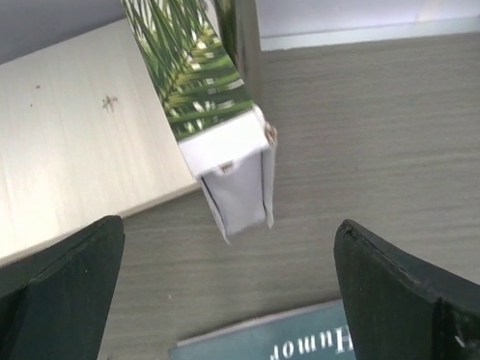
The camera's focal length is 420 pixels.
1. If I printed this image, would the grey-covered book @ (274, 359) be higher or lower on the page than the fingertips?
lower
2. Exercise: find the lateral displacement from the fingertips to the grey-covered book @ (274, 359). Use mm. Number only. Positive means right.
36
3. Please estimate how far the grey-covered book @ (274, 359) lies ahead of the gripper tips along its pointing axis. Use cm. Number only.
2.2
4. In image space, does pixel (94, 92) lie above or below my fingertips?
above
